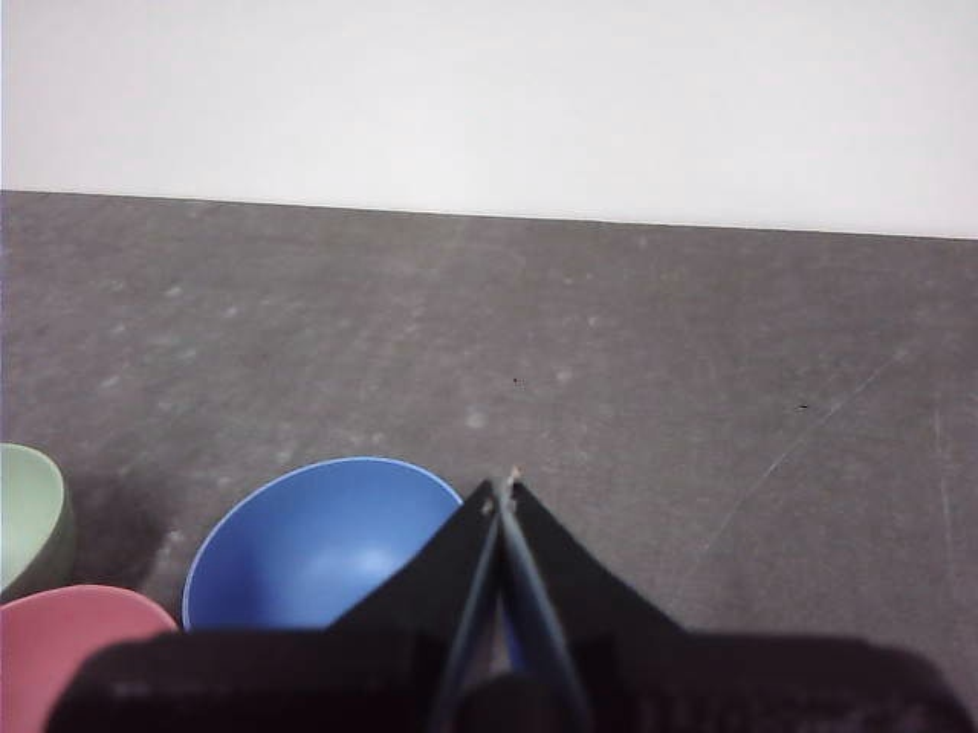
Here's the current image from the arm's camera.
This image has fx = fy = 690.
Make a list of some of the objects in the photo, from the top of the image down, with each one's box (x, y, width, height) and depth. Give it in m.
- light green bowl: [0, 443, 75, 159], 0.430 m
- blue bowl: [182, 457, 279, 174], 0.415 m
- pink bowl: [0, 585, 176, 148], 0.354 m

